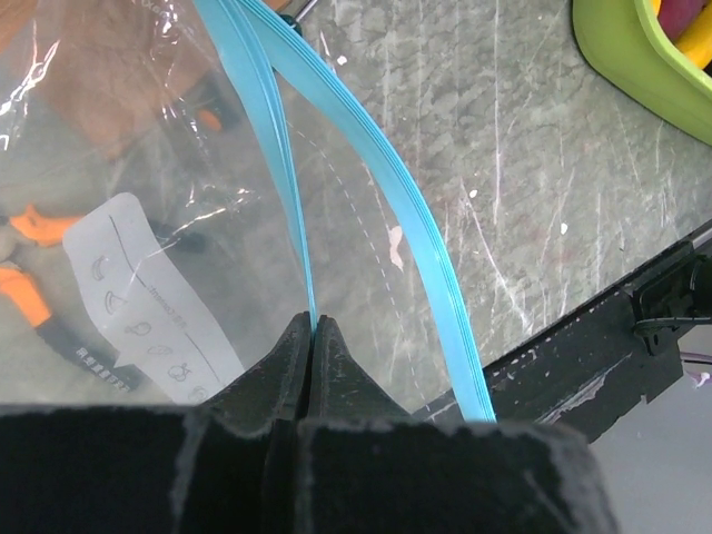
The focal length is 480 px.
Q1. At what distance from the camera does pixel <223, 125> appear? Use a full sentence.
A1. From the lens, pixel <223, 125> is about 28.9 cm away.

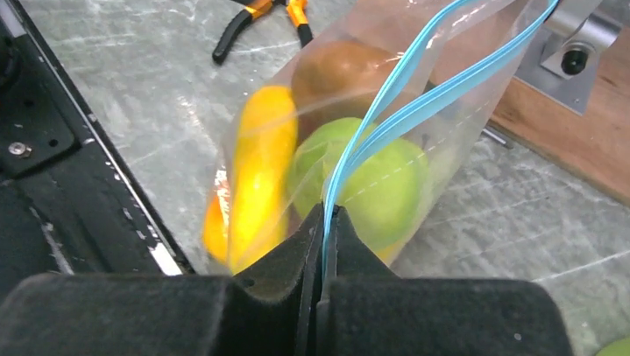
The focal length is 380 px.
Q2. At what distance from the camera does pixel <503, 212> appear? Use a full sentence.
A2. From the lens, pixel <503, 212> is about 35.7 cm away.

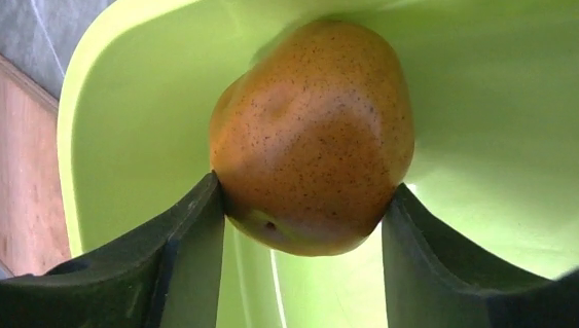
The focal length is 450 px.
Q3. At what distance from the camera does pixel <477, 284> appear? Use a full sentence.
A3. From the lens, pixel <477, 284> is about 6.2 cm away.

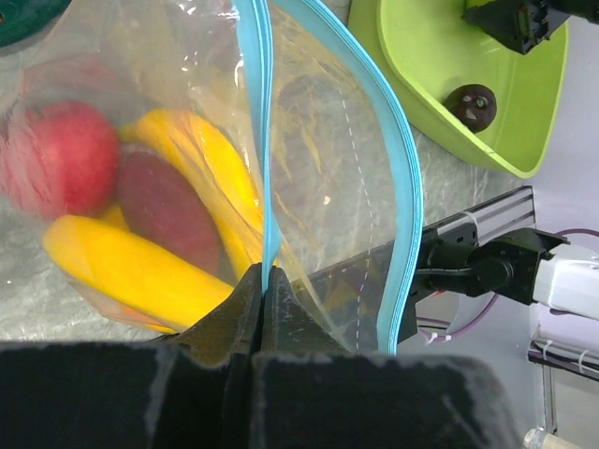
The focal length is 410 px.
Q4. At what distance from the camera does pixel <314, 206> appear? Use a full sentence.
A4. From the lens, pixel <314, 206> is about 43.1 cm away.

